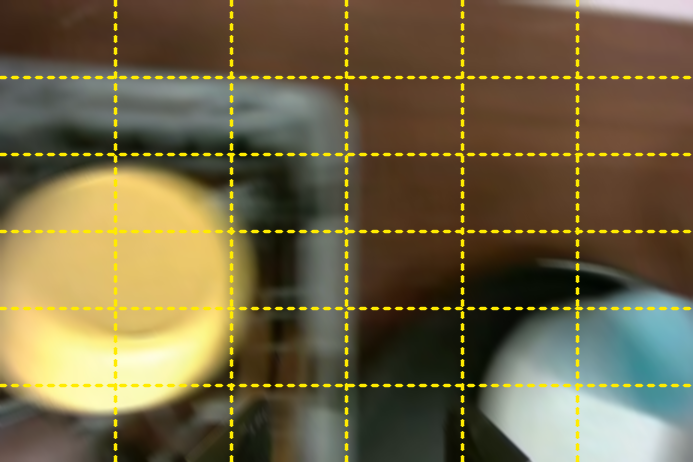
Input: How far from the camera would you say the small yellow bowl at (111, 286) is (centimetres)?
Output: Approximately 19.2 centimetres.
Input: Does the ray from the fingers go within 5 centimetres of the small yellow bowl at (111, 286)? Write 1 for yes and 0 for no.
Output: 0
